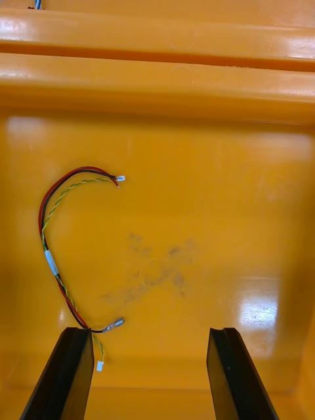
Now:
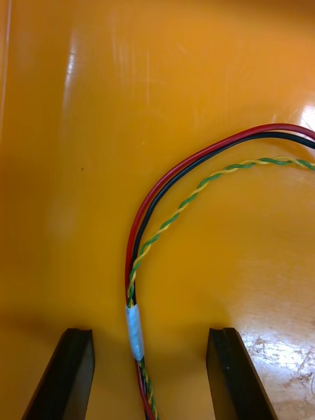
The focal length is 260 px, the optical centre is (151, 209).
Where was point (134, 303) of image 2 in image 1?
[47, 249]
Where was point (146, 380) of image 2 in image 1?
[61, 284]
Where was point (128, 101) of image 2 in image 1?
[24, 166]
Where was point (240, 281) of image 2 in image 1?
[91, 233]
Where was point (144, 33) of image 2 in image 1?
[23, 139]
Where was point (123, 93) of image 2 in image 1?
[21, 163]
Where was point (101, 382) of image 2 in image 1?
[43, 289]
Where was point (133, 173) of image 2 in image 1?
[33, 194]
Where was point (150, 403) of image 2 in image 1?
[67, 295]
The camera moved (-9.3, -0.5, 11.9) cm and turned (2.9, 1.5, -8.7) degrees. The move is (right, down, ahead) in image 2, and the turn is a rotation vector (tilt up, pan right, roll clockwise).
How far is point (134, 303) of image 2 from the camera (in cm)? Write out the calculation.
In image 1: (47, 249)
Lens distortion: small
With the camera's turn undone = (47, 249) rotated by (-2.9, -1.5, 8.7) degrees = (32, 246)
Disparity in x = 32 - 134 = -102 px
Pixels from centre = 32 - 151 = -119 px
Depth = (focal length × move right - pixels from centre × move ahead) / disparity = (260 × (-9.3) - (-119) × 11.9) / (-102) = (-2418 - (-1416.1)) / (-102) = -1001.9 / (-102) = 9.8 cm
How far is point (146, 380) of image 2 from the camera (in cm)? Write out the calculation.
In image 1: (61, 284)
Lens distortion: small
With the camera's turn undone = (61, 284) rotated by (-2.9, -1.5, 8.7) degrees = (40, 284)
Disparity in x = 40 - 146 = -106 px
Pixels from centre = 40 - 151 = -111 px
Depth = (focal length × move right - pixels from centre × move ahead) / disparity = (260 × (-9.3) - (-111) × 11.9) / (-106) = (-2418 - (-1320.9)) / (-106) = -1097.1 / (-106) = 10.3 cm
